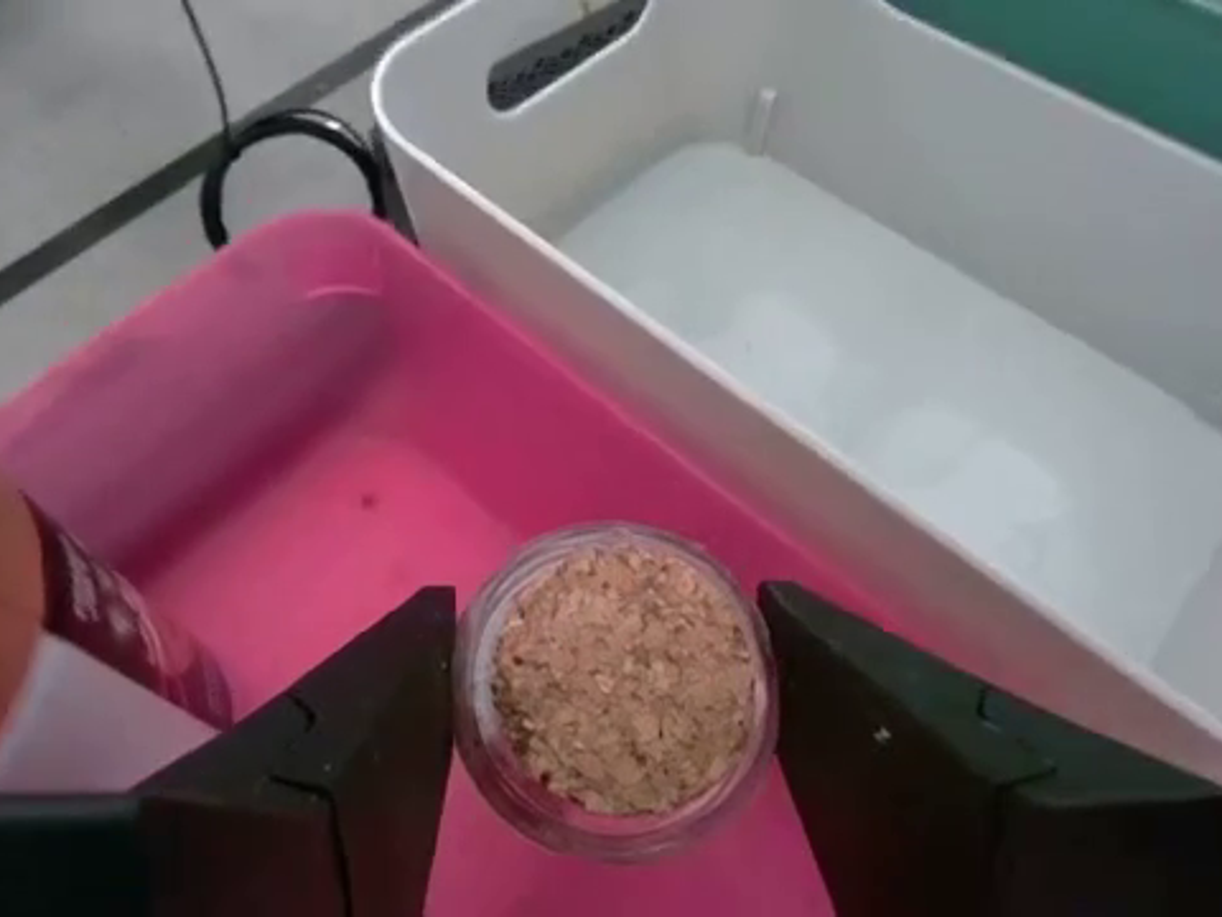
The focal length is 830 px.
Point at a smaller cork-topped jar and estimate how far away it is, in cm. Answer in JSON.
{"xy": [614, 676], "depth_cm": 9.0}
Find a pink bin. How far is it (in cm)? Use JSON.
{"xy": [309, 441], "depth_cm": 20.0}
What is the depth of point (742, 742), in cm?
8.7
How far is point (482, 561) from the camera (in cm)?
18.4
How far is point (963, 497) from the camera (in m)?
0.191
